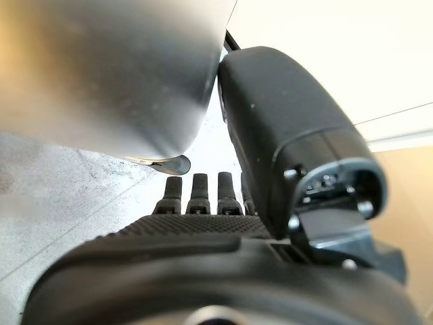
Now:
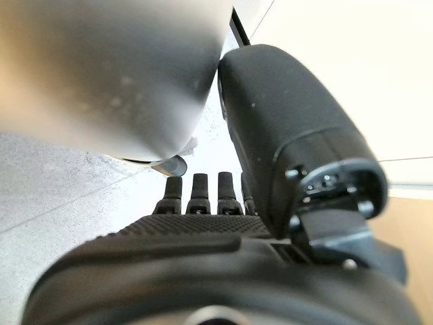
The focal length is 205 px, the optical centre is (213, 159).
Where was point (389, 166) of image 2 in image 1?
[383, 122]
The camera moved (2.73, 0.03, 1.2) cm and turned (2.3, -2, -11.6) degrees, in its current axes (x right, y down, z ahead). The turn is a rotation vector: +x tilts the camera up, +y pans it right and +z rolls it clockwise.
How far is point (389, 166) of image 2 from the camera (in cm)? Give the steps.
In image 1: (383, 122)
Lens distortion: small
Without the rotation = (383, 122) rotated by (-2.3, 2, 11.6) degrees = (398, 166)
Shift in x = 398 − 389 = 9 px, too small to triangulate
Depth ≈ 37.9 cm
